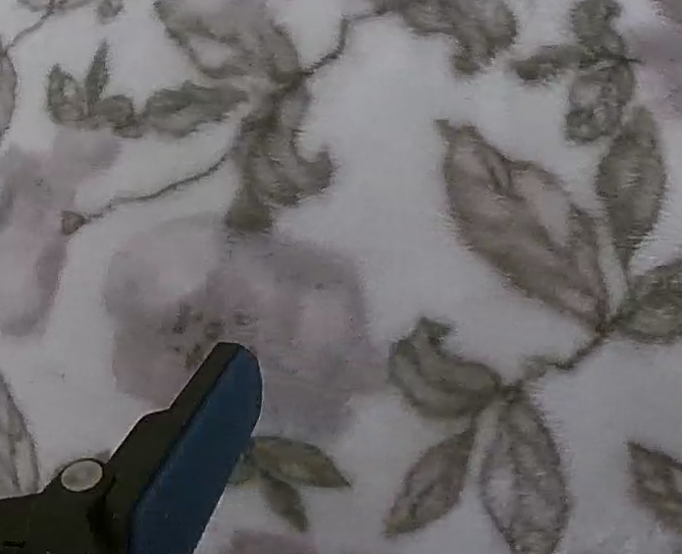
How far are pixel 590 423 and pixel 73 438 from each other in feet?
0.458

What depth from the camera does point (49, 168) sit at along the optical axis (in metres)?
0.178

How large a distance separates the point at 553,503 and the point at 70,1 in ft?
0.724

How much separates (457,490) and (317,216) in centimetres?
7.3

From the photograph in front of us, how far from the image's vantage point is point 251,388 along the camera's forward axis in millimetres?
118

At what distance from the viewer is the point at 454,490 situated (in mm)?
131

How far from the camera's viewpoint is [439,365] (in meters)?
0.136

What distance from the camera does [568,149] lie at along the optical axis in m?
0.135

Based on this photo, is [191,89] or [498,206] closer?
[498,206]

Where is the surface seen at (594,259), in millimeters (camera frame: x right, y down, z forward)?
(58, -3, 130)

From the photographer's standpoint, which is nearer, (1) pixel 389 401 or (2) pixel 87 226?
(1) pixel 389 401

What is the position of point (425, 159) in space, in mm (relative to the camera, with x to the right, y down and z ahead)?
(20, -29, 144)

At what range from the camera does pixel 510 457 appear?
5.08 inches

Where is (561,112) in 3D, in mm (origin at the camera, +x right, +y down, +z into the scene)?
(54, -40, 137)

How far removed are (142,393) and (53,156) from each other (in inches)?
3.19

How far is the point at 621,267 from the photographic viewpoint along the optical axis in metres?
0.128

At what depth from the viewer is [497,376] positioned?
132 millimetres

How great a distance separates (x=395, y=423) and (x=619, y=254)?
2.56 inches

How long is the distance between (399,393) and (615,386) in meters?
0.049

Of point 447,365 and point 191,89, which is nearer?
point 447,365

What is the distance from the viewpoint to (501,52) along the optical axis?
0.143 metres
